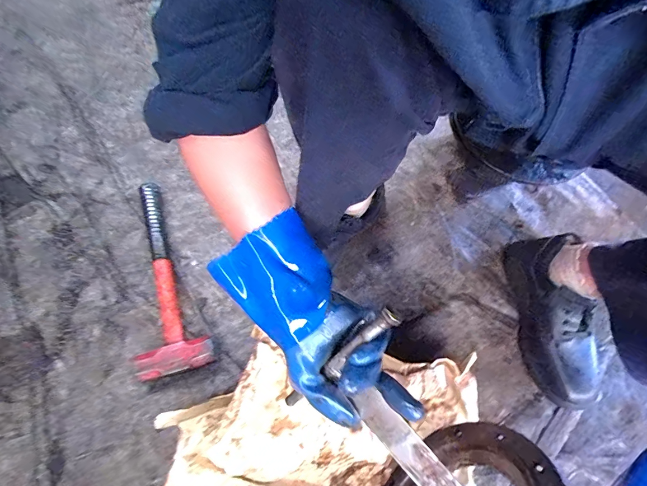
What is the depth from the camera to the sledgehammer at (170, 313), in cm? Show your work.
Edge pixels: (141, 185), (192, 370)
Physical size parallel to the image plane ≈ 31.5 cm
Apparent size = √((192 − 141)² + (370 − 185)²) = 192 px
Focal length ≈ 360 px
Distance from the camera = focal length × physical size / apparent size = 360 × 31.5 / 192 = 59.1 cm
